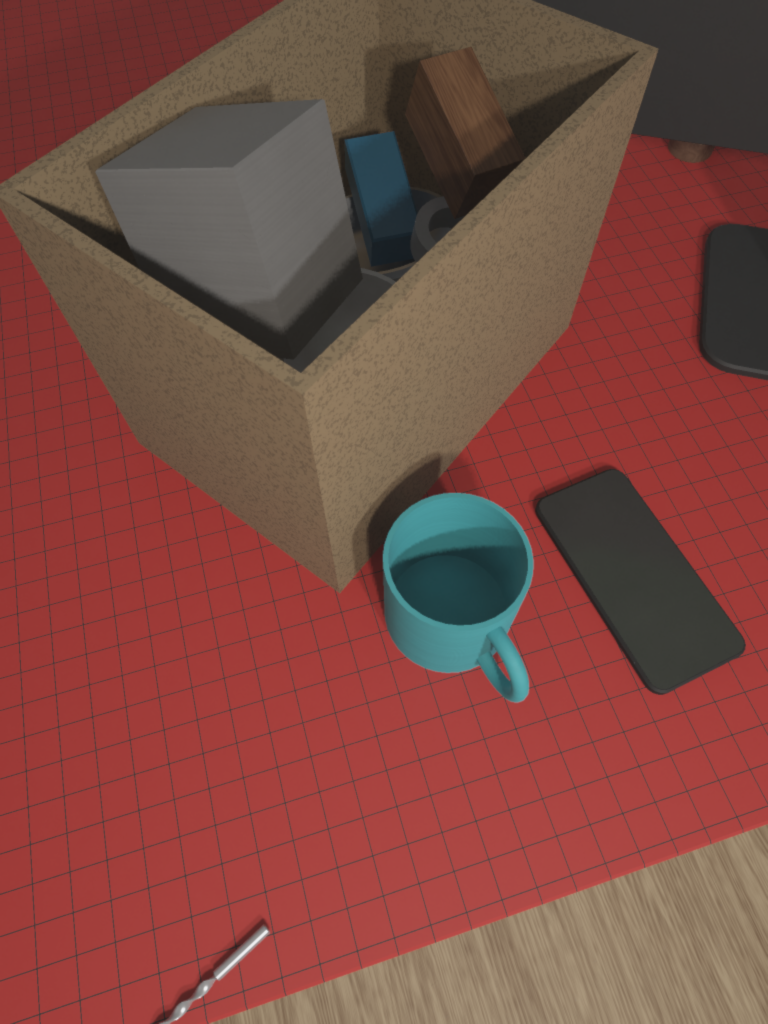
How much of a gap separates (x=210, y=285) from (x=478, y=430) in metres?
0.24

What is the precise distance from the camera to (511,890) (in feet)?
1.26

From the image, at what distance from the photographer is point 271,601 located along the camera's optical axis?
1.526 feet

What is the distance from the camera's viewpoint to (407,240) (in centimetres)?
46.1

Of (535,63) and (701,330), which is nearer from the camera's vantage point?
(535,63)

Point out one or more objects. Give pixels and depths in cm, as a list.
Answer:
- block (381, 196): 46.1 cm

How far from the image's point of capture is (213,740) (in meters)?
0.42

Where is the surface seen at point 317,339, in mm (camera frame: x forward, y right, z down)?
(462, -45, -116)

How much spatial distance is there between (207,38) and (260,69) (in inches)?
18.70

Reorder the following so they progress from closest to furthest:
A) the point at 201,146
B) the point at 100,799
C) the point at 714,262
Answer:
the point at 201,146 < the point at 100,799 < the point at 714,262

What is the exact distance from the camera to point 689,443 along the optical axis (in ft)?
1.71

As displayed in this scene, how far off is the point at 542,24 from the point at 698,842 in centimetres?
48.4

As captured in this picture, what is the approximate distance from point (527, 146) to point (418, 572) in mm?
300

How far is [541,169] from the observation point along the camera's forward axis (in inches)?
13.44

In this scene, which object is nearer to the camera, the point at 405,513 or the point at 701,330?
the point at 405,513

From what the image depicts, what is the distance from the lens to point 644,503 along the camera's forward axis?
48.8 centimetres

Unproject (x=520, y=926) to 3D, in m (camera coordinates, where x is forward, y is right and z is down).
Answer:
(1.004, 0.200, 0.606)

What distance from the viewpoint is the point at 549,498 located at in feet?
1.61
